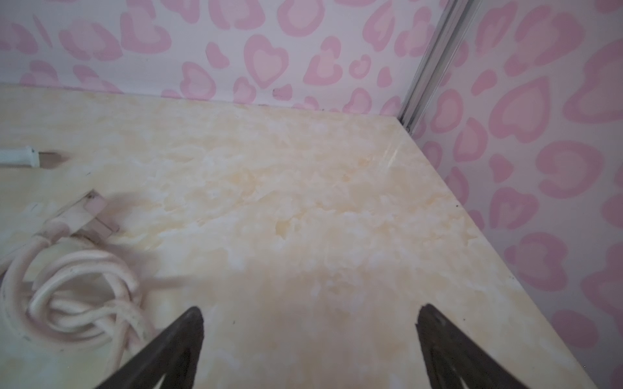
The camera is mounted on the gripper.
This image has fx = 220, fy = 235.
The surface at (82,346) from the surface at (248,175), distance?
18.4 centimeters

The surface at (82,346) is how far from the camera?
13.9 centimeters

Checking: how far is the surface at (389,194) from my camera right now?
28.3 centimeters

